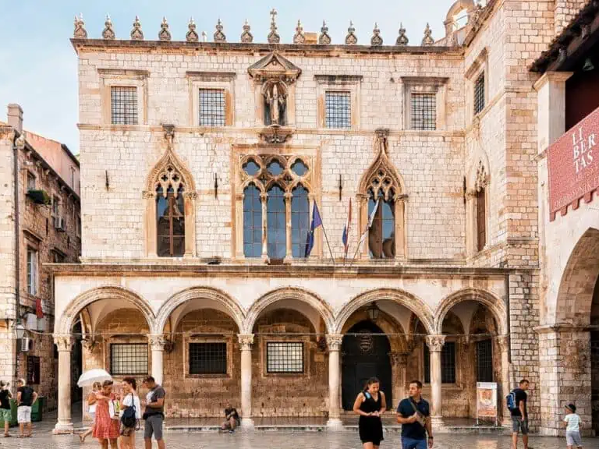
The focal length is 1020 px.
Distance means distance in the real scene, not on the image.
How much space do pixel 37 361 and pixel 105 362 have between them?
374 cm

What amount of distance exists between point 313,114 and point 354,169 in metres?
2.14

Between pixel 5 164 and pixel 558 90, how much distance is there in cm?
1607

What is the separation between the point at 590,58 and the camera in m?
24.8

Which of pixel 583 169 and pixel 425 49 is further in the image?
pixel 425 49

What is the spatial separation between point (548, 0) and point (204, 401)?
50.3ft

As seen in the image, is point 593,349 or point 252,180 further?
point 252,180

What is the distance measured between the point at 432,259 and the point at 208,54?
934 centimetres

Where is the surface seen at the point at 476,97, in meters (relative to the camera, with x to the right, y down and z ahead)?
(5.35, -3.84, 30.89)

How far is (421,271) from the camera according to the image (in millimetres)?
27417

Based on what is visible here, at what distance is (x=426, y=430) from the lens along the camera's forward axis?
13.6 m

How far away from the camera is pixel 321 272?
27478 mm

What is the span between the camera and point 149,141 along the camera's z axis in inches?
1229

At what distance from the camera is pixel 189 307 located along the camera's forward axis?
1185 inches

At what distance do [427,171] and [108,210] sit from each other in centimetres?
979

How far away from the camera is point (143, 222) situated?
30.9 m

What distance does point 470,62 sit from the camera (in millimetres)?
31076

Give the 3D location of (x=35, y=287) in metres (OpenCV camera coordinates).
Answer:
(-8.58, 2.04, 33.49)

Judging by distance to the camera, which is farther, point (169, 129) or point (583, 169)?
point (169, 129)

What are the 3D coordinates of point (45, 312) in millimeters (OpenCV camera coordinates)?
(-8580, 2966, 34830)

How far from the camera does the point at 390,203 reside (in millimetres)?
31725
